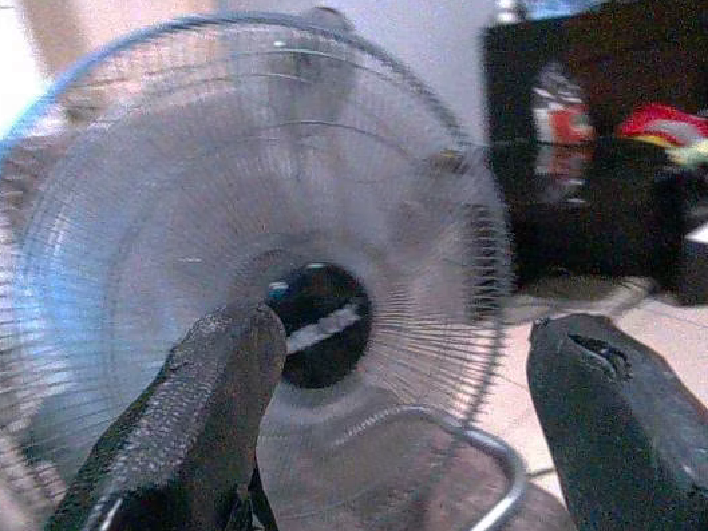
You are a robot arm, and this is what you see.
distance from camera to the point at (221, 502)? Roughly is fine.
about 7 centimetres
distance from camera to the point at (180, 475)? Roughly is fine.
about 6 centimetres
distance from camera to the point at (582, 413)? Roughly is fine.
about 8 centimetres
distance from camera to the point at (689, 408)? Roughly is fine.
about 7 centimetres
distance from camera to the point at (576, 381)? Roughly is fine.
about 8 centimetres
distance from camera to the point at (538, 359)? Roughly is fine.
about 10 centimetres
